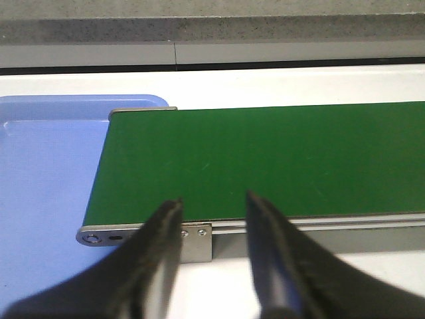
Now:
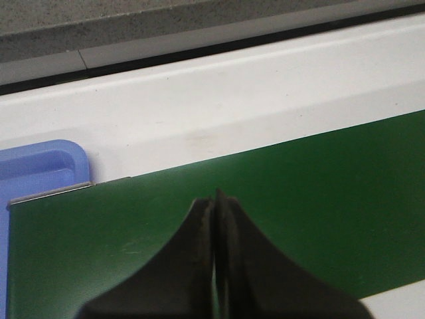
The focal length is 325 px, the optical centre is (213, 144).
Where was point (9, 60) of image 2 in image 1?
[125, 40]
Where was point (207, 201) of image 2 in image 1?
on the gripper
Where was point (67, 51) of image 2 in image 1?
[168, 41]
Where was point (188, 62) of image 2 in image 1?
[256, 70]
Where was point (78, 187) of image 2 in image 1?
[164, 110]
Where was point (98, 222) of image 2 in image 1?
[176, 133]
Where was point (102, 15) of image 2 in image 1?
[201, 15]
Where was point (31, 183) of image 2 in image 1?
hidden
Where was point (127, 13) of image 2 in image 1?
[220, 16]
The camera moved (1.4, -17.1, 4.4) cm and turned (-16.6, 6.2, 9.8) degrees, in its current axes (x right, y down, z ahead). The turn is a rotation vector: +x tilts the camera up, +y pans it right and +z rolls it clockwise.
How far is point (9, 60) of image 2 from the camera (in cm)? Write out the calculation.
In image 1: (125, 40)
Lens distortion: small
Corrected for the turn = (125, 40) rotated by (16.6, -6.2, -9.8) degrees = (40, -61)
Shift in y = -61 − 60 = -121 px
Pixels from centre = -61 − 144 = -205 px
Depth = (focal length × move down − pixels from centre × move ahead) ÷ shift = (325 × (-17.1) − (-205) × 4.4) ÷ (-121) = (-5557.5 − (-902)) ÷ (-121) = -4655.5 ÷ (-121) = 38.5 cm
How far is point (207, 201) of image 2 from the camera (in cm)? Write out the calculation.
In image 1: it moves with the camera, so can't triangulate
Depth ≈ 11.7 cm
